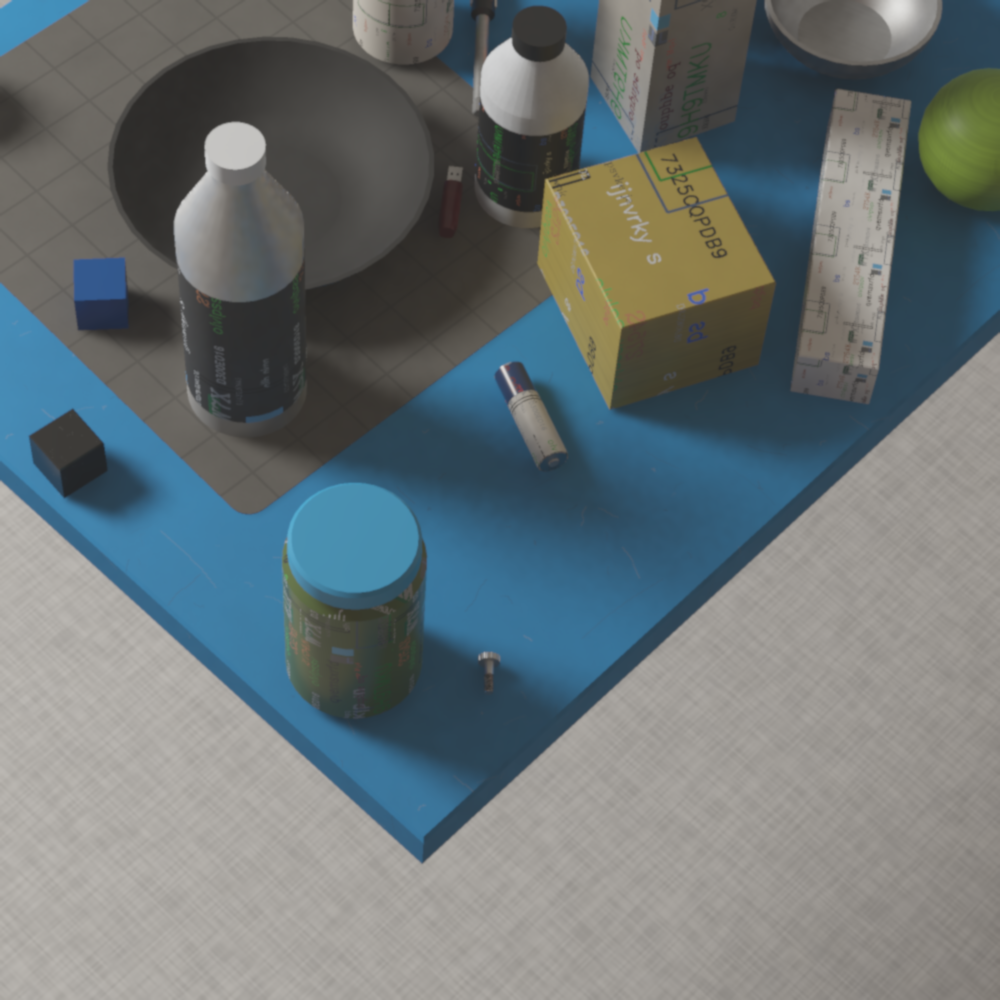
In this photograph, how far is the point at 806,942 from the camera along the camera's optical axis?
245.2 cm

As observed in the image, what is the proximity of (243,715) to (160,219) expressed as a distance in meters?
0.955

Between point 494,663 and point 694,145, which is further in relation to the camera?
point 694,145

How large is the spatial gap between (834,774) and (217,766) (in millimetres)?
545

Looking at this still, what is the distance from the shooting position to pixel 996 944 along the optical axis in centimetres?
245.9

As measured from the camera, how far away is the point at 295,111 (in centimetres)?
170.8

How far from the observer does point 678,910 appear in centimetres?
246.2

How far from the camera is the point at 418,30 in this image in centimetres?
171.3

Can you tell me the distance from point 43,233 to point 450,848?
0.964m

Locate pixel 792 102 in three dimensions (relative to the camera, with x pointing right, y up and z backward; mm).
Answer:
(178, 242, -1744)

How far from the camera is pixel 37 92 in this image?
5.643 feet

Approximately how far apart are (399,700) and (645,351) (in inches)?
9.51

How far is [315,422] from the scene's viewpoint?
5.261 feet

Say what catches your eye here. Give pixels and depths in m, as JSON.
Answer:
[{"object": "block", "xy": [68, 453], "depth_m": 1.551}, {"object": "bowl", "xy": [310, 134], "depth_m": 1.706}]

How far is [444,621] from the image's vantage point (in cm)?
154.0

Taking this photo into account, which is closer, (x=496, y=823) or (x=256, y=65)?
(x=256, y=65)

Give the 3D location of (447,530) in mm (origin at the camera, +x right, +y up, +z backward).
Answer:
(-29, -17, -1571)

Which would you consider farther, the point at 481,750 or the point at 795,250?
the point at 795,250
